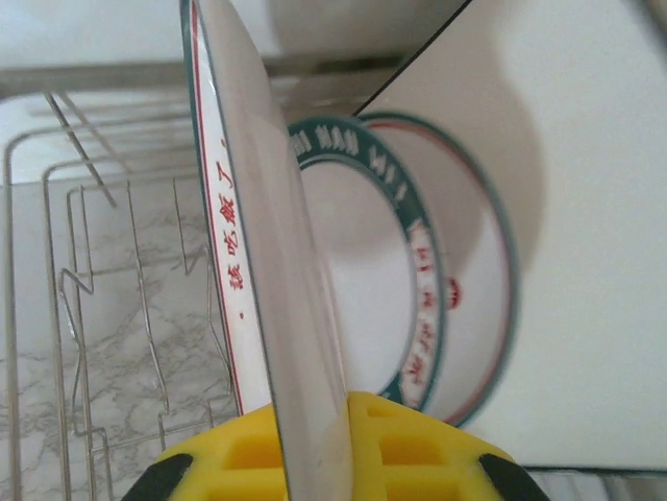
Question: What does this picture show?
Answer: A yellow gripper at a white plate with red Chinese characters, with other plates and a wire rack around it.

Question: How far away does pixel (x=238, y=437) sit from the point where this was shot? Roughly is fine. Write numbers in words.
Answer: seven centimetres

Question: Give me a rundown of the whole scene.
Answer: A yellow two-fingered gripper is at the bottom of the view, with a white plate seen nearly edge-on between its fingers. Behind it are more white round plates with green and red rims, one with lettering on it. A metal wire rack sits on the left over a marbled grey-white surface, and a plain off-white panel is on the right.

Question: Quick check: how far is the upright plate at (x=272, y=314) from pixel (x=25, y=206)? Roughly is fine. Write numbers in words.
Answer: thirty-three centimetres

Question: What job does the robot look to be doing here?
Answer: It looks to be handling plates at a wire dish rack.

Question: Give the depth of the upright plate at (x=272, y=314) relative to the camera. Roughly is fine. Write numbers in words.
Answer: six centimetres

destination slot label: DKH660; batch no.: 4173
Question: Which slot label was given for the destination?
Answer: The destination slot label is DKH660.

